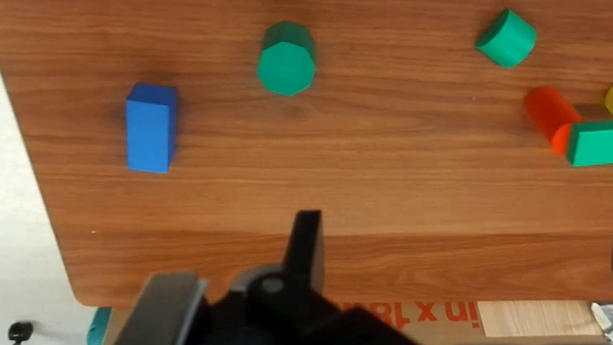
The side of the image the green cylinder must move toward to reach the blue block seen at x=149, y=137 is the left.
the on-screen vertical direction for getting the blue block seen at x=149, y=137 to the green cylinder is up
